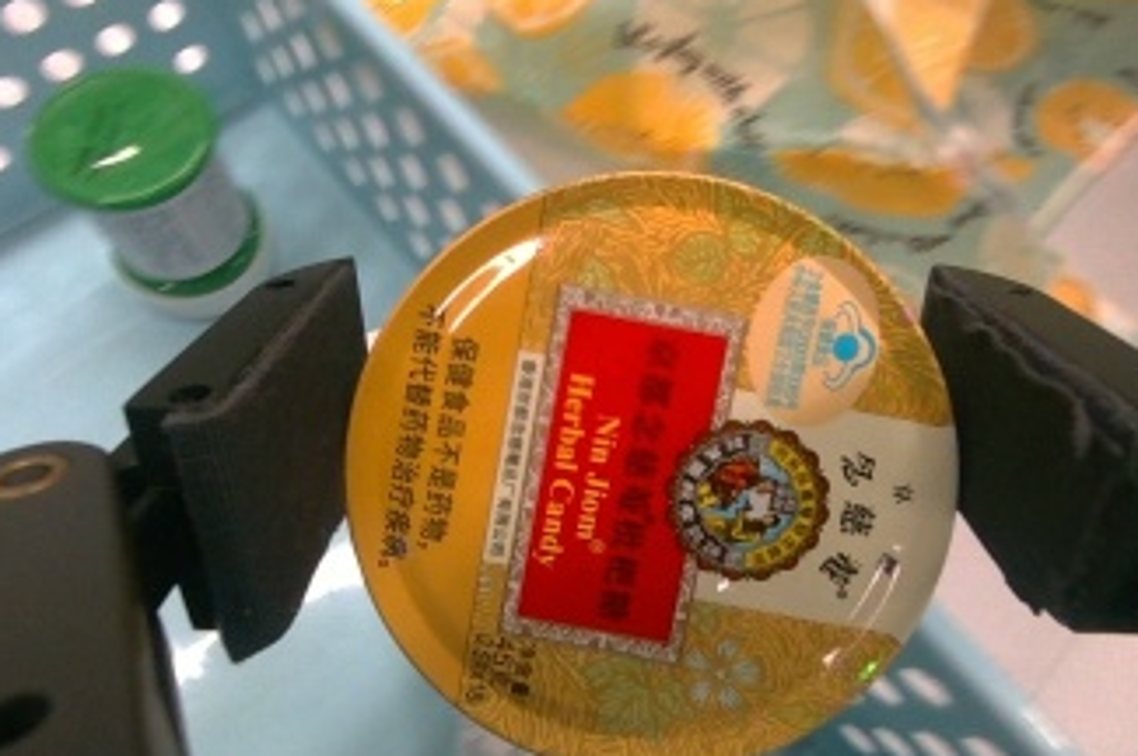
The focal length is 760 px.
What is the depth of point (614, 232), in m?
0.075
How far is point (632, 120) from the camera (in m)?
0.191
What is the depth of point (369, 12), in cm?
15.1
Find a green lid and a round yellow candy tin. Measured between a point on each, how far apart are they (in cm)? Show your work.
Green lid: pixel (120, 141), depth ≈ 16.4 cm
Round yellow candy tin: pixel (653, 474), depth ≈ 7.5 cm
Gap across the image ≈ 12.4 cm
Depth gap = 16.4 - 7.5 = 8.9 cm
Straight-line distance = sqrt(gap across the image^2 + depth gap^2) = sqrt(12.4^2 + 8.9^2) = 15.3 cm
